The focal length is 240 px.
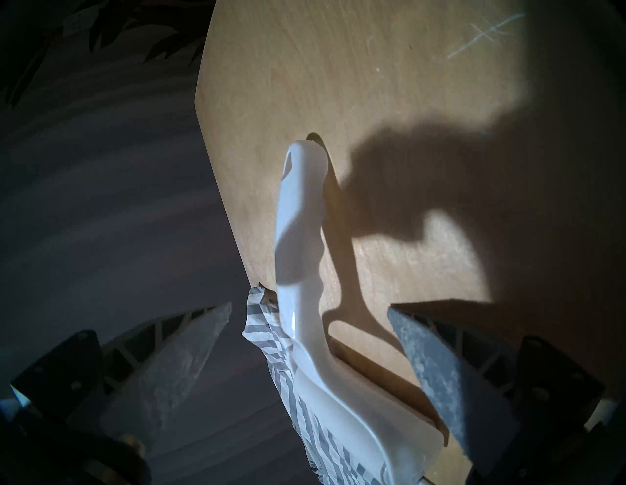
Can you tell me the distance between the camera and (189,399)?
0.893 meters

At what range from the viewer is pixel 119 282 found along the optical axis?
30.39 inches

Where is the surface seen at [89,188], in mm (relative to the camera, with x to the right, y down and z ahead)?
(-753, -181, 693)

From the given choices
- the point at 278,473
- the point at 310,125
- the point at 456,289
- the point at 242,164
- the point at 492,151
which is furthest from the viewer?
the point at 278,473

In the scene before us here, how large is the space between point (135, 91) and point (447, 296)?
109.7cm

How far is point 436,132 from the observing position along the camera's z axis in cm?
7.3

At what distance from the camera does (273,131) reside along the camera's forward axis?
0.545ft

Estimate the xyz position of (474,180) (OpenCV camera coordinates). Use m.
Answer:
(0.051, -0.019, 0.068)

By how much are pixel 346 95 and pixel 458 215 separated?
0.224ft

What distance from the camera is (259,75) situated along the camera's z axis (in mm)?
157

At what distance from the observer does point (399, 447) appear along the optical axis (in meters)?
0.091

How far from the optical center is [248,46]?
155 mm

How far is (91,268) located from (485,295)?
3.430 feet

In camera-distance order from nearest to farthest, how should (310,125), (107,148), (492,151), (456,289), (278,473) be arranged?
(492,151) < (456,289) < (310,125) < (107,148) < (278,473)

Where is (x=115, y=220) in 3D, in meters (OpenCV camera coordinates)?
(-0.675, -0.072, 0.745)

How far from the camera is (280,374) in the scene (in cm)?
38.5

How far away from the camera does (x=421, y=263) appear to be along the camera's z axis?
0.313 feet

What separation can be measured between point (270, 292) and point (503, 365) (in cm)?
28.3

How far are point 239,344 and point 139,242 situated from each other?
1.894 feet

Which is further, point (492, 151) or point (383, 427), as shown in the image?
point (383, 427)

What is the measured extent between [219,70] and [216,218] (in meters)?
0.765

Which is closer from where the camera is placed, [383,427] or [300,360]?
[383,427]

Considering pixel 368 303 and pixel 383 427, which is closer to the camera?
pixel 383 427
